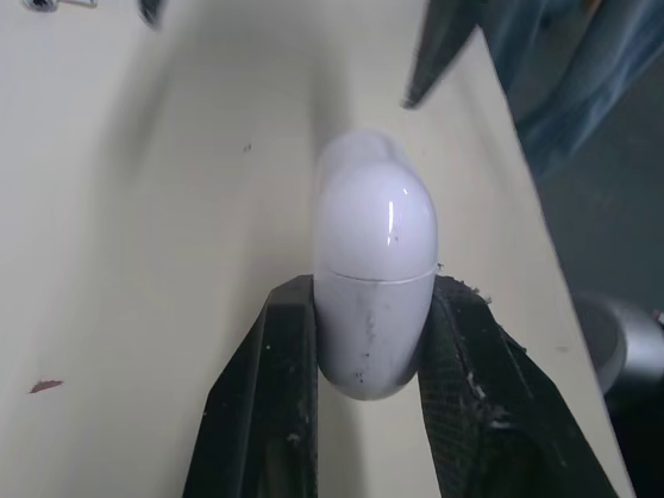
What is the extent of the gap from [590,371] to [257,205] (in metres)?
0.132

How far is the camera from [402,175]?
0.242 ft

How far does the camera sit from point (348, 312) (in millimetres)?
72

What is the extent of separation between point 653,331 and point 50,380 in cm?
34.0

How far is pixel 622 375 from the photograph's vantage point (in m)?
0.302

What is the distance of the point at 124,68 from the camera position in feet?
0.679

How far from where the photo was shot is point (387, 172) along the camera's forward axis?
0.073 m

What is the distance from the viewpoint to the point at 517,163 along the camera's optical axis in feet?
0.746

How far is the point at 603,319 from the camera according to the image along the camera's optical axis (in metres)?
0.310

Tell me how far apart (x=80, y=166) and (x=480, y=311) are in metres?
0.156

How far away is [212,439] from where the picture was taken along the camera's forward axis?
0.060 m

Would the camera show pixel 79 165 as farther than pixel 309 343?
Yes

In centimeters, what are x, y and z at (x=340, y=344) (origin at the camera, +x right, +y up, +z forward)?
(0.1, -1.5, 7.5)

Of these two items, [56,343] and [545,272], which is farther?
[545,272]

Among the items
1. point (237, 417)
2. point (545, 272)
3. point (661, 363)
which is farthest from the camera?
point (661, 363)

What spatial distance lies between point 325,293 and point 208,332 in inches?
3.06

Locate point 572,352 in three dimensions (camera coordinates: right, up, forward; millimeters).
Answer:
(86, -37, 167)

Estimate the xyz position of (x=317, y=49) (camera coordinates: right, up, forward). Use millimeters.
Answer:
(-8, 104, 246)

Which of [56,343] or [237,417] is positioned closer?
[237,417]

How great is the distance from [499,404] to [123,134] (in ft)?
0.568

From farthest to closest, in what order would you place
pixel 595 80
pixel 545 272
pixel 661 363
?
pixel 595 80 > pixel 661 363 > pixel 545 272

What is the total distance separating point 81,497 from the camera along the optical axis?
11.0 centimetres
